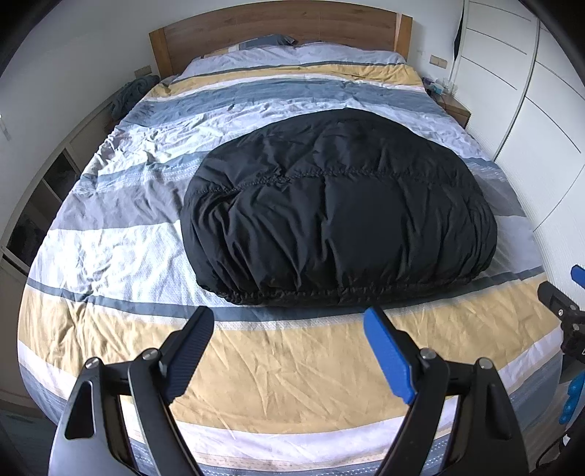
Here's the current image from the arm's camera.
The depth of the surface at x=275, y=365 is 0.290 m.
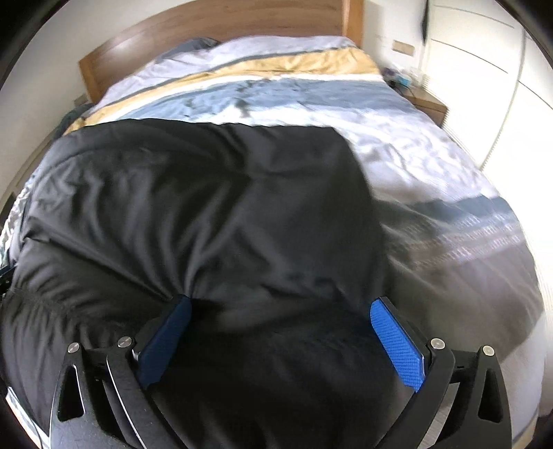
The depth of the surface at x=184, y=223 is 0.115 m.
